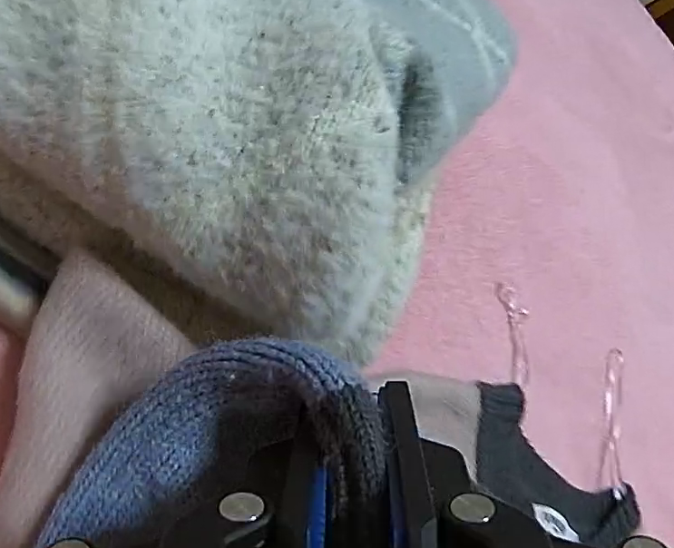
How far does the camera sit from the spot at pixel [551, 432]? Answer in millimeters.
266 mm
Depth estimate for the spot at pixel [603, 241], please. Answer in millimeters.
382 mm
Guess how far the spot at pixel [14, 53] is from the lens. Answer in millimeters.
99 mm
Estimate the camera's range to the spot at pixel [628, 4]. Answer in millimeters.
949 mm
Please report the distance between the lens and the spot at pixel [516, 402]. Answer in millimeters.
246 mm
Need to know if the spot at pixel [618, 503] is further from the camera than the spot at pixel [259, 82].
Yes
